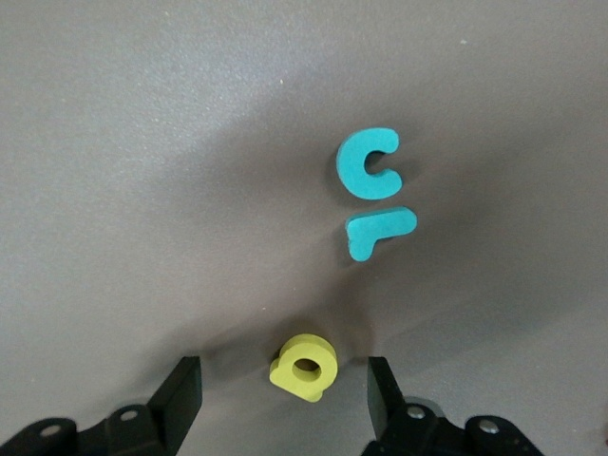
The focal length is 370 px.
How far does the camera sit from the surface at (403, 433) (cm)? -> 10
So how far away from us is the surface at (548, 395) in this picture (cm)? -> 16
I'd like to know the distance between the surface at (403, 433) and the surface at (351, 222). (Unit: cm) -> 7
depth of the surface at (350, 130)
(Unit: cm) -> 13
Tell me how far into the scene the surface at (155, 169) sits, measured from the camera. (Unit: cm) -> 14
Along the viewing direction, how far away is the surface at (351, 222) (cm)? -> 14
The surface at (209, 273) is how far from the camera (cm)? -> 15
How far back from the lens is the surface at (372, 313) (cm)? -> 15
